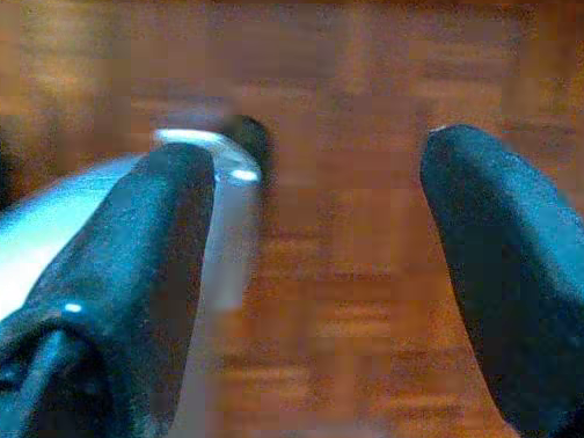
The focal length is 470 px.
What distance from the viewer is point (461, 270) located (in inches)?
3.19

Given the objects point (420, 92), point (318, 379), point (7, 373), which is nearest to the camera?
point (7, 373)

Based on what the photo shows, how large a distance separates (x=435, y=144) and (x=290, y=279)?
1.991ft

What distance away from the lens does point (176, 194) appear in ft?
0.24

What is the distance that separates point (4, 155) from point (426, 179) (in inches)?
27.07

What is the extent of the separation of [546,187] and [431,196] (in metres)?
0.03

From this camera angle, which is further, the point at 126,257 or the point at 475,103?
the point at 475,103

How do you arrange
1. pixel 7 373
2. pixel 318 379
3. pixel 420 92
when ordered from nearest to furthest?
1. pixel 7 373
2. pixel 420 92
3. pixel 318 379

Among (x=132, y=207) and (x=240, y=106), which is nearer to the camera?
(x=132, y=207)

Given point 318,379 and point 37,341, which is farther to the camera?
point 318,379

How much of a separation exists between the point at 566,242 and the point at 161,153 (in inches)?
2.55

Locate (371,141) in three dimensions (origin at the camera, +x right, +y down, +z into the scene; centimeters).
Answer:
(10.9, -10.7, 63.4)

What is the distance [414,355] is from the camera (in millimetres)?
734

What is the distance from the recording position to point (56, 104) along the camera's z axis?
61.5 centimetres

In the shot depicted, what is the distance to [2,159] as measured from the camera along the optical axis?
25.12 inches

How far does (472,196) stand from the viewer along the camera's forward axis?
74 mm

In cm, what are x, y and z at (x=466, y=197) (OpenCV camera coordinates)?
(2.9, -0.4, 7.6)

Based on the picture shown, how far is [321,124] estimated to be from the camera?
2.053 feet

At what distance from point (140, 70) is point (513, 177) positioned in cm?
61.0

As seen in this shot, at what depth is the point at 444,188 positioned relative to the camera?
8.8 centimetres

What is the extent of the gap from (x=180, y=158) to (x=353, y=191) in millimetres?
583

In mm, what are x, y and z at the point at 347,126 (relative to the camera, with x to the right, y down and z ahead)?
(75, -126, 627)

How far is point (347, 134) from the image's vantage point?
630 millimetres
